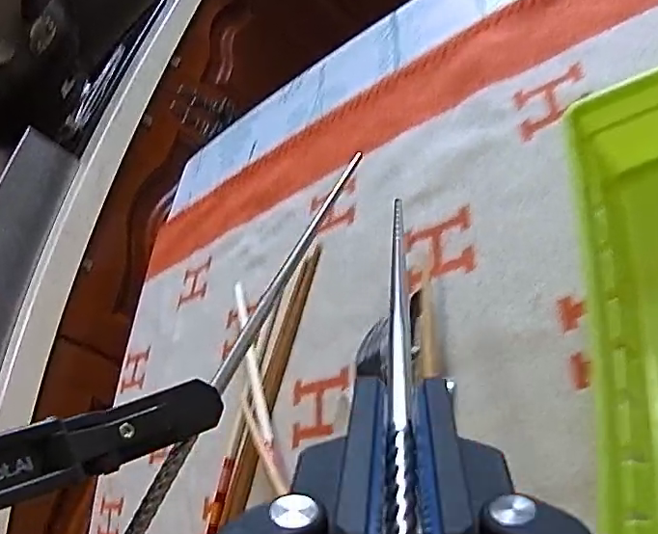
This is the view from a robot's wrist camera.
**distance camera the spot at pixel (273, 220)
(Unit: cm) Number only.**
47.3

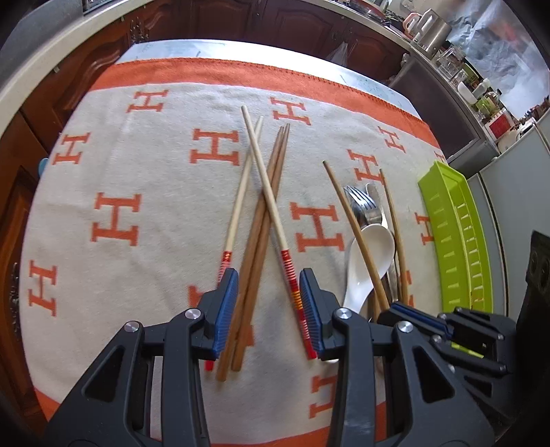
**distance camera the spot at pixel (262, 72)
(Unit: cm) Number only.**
26.0

